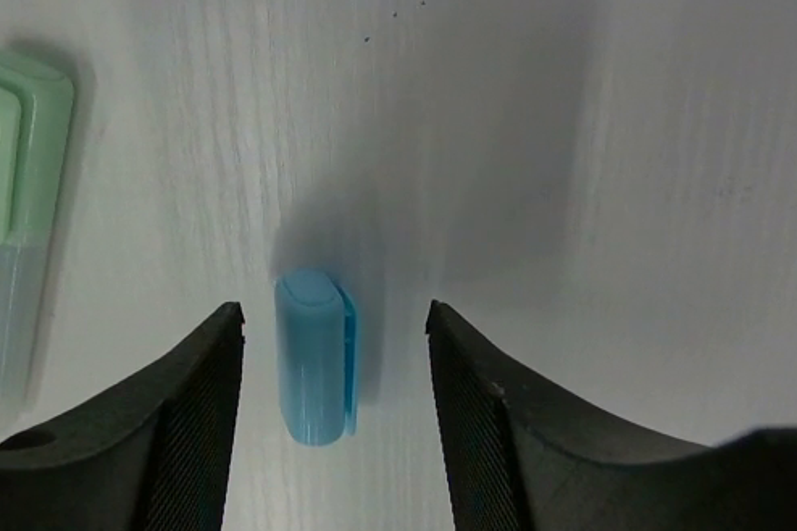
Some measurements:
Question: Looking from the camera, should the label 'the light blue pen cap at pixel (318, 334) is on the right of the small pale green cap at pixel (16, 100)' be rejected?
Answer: no

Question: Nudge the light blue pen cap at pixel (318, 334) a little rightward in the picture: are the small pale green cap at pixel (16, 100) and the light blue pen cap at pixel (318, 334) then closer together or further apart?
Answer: further apart

